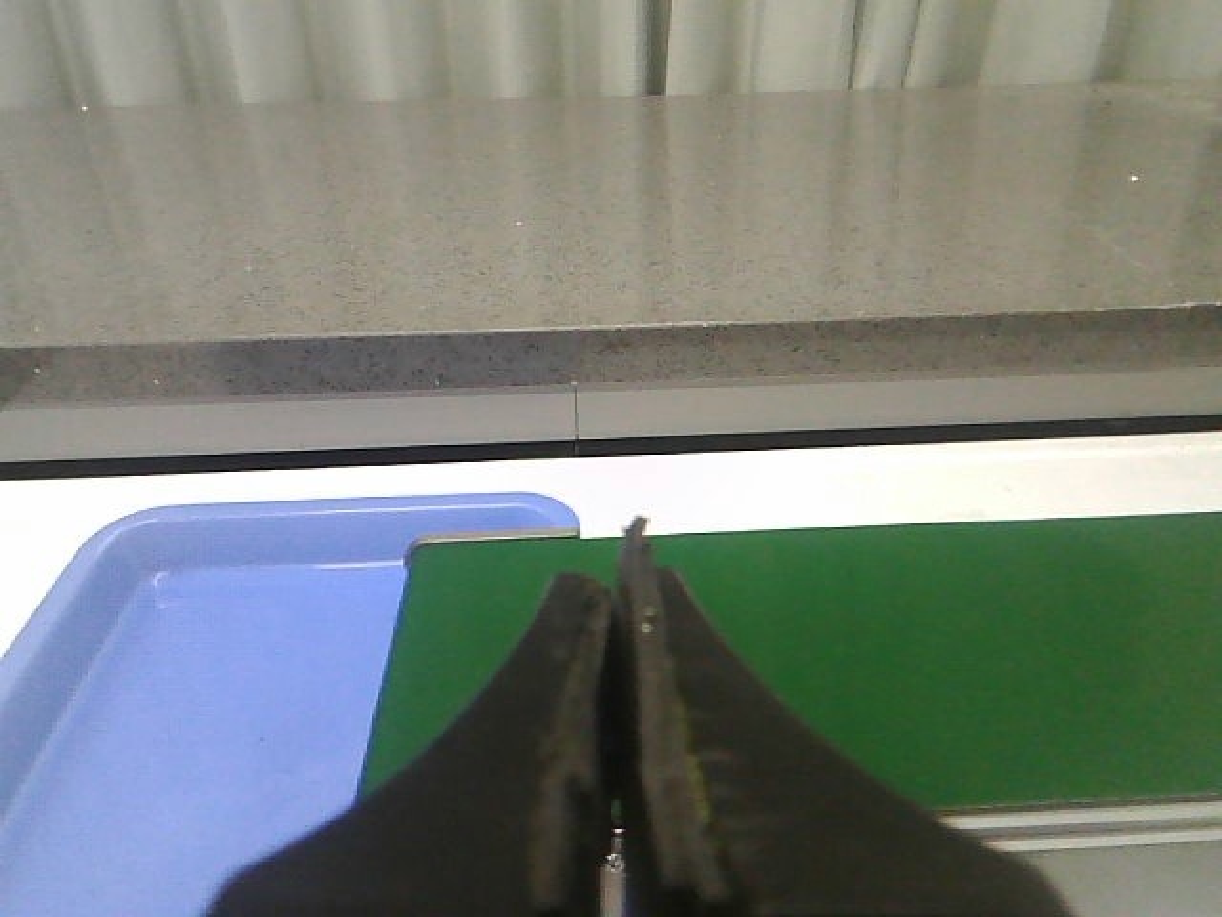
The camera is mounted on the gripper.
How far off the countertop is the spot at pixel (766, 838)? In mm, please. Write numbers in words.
one hundred eighty-eight millimetres
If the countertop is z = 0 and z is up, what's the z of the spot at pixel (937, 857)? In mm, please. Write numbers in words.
one hundred eighty-eight millimetres
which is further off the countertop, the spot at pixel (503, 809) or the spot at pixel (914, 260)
the spot at pixel (503, 809)
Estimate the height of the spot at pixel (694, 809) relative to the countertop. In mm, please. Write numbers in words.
one hundred eighty-five millimetres
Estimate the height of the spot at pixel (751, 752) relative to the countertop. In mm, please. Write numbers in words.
one hundred eighty-four millimetres
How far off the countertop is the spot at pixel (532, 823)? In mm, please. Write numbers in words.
one hundred eighty-seven millimetres
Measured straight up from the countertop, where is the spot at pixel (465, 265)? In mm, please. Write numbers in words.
zero millimetres
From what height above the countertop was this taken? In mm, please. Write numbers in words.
two hundred forty-five millimetres
